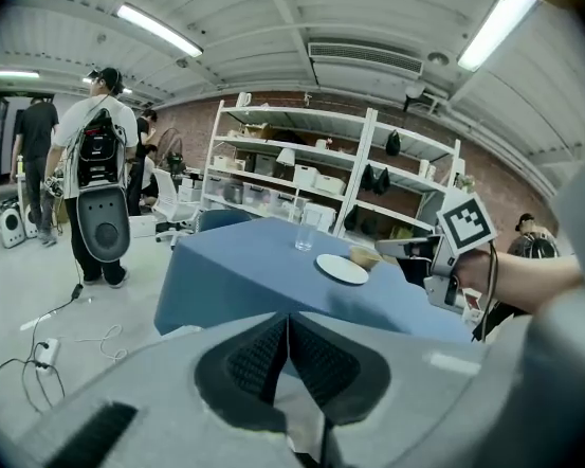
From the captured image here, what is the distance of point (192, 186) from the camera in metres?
2.340

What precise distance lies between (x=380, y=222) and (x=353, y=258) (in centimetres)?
185.3

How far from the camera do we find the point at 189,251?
330 mm

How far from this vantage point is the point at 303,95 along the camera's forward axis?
79.71 inches

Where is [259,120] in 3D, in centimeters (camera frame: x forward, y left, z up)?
(200.3, 46.4, 165.5)

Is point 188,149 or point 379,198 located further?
point 188,149

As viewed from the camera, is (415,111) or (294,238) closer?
(294,238)

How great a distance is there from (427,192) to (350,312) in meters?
2.250

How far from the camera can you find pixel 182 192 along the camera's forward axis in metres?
2.395

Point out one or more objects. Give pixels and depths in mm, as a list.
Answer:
- plate (342, 269): 434 mm

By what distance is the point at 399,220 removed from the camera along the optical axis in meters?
1.944

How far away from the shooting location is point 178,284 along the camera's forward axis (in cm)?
33.3

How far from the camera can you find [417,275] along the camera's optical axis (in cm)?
23.0

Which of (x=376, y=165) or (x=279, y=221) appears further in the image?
(x=376, y=165)

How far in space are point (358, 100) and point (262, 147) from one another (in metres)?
1.564

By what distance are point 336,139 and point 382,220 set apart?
4.248ft

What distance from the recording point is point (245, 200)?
1.962 metres

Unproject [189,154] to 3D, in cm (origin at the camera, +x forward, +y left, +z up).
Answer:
(283.7, 217.8, 172.0)
